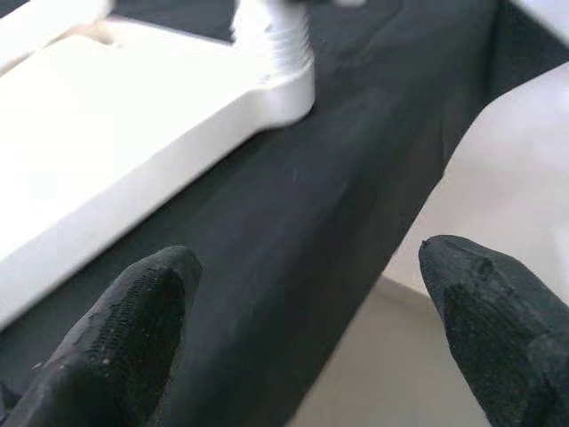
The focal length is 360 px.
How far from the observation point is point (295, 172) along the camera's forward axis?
0.248 meters

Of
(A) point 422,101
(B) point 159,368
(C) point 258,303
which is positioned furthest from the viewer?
(A) point 422,101

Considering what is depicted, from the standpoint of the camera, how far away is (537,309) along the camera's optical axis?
0.062 meters

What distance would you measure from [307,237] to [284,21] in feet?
0.488

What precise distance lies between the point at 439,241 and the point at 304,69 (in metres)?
0.210

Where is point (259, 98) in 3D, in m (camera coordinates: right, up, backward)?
(-0.021, 0.085, -0.261)

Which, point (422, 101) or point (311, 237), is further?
point (422, 101)

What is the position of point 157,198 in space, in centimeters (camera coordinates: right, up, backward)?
(-8.5, 1.1, -23.5)

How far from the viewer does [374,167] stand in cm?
25.5

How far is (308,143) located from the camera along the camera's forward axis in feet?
0.867

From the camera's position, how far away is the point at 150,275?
0.078m

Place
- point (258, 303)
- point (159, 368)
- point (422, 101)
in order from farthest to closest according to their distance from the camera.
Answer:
point (422, 101), point (258, 303), point (159, 368)

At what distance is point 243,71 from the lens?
270 millimetres

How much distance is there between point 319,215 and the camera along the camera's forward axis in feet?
0.729

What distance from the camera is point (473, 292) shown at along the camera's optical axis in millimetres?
75

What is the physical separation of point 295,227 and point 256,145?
0.287ft

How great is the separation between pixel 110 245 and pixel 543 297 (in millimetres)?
222

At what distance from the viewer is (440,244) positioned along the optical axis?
0.095 metres

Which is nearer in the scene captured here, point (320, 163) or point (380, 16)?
point (320, 163)

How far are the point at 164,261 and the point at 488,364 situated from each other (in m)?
0.073

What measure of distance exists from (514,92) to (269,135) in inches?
13.16

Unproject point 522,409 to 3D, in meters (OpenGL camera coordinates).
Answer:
(0.041, -0.034, -0.064)

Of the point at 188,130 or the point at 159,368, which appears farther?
the point at 188,130
